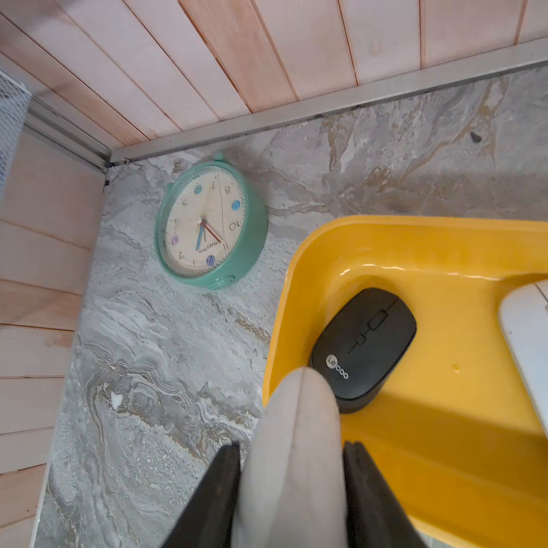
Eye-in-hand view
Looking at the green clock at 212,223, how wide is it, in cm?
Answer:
Roughly 12.0 centimeters.
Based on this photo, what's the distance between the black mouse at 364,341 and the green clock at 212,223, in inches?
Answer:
Estimated: 7.3 inches.
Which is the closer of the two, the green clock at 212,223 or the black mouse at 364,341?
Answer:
Pretty sure it's the black mouse.
